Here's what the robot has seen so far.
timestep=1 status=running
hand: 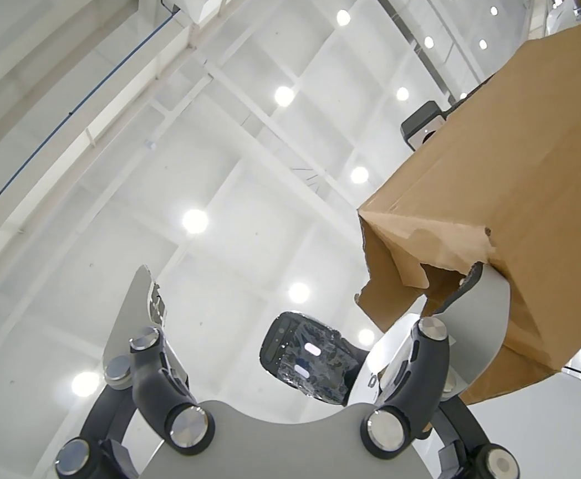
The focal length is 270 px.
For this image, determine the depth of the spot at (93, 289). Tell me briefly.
3.95 m from the camera.
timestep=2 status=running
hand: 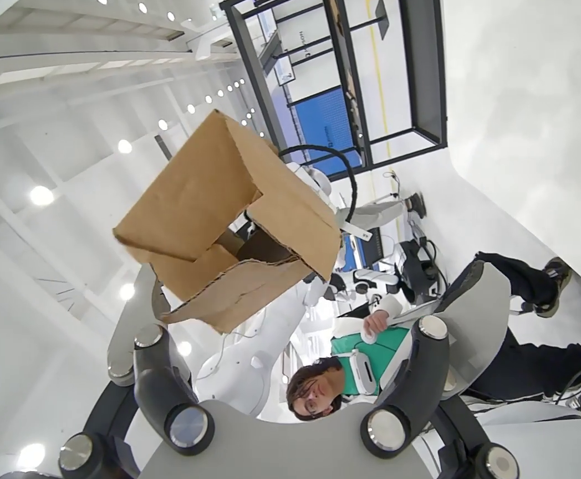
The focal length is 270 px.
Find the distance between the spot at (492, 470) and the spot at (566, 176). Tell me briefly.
Best guess: 0.31 m.
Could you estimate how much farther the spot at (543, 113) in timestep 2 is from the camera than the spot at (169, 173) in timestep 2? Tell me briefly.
by 0.12 m
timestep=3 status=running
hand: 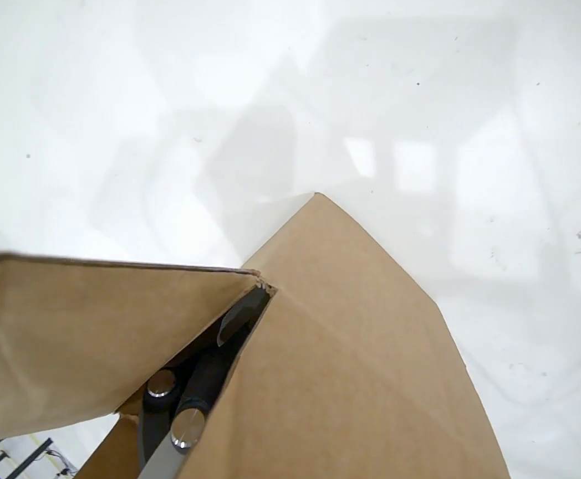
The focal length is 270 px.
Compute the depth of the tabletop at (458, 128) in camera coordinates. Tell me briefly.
The camera is 0.10 m from the tabletop at (458, 128).
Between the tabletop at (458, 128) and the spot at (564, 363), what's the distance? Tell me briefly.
0.13 m or so.
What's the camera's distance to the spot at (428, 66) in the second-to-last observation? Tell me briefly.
Somewhere near 1.07 m.
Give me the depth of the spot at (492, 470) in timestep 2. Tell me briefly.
Somewhere near 0.05 m.
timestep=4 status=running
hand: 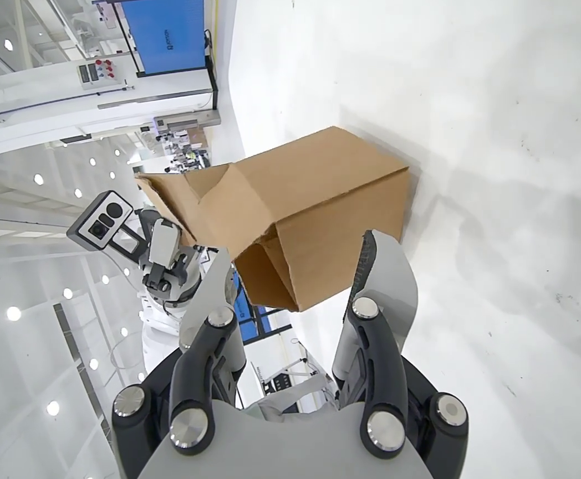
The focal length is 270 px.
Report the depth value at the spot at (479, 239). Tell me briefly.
I'd say 0.13 m.
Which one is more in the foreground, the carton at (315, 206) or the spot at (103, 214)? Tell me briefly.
The carton at (315, 206) is closer to the camera.
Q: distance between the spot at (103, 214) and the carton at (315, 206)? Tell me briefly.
~0.27 m
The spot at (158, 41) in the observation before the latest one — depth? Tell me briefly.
It's about 0.13 m away.
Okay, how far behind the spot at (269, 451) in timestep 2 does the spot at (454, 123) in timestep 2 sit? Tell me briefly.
By about 0.38 m.
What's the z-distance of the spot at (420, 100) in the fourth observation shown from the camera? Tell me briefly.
That's 0.14 m.
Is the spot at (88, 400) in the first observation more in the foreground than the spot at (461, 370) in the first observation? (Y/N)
N
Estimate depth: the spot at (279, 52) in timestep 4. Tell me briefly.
Its depth is about 0.30 m.
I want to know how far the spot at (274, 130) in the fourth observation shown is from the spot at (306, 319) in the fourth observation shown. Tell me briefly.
roughly 0.36 m
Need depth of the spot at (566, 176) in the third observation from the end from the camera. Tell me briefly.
0.24 m, roughly.
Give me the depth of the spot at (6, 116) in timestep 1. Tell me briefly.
That's 3.53 m.
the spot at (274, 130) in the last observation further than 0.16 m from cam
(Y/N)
Y
